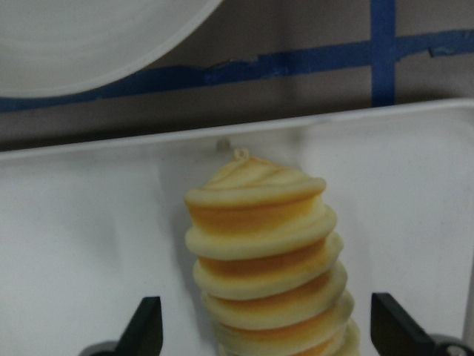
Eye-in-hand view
How much up-down offset separates the white tray near column 94, row 222 from the TCP's approach line in the tool frame (centimetres)?
Answer: up: 3.6
how far away is the white tray near column 94, row 222 from the camera in this shot
Give it in centimetres. Digits only.
Answer: 17.0
How far do I shift left or right to line up with the white tray near column 94, row 222 (centimetres)?
Answer: left: 8.4
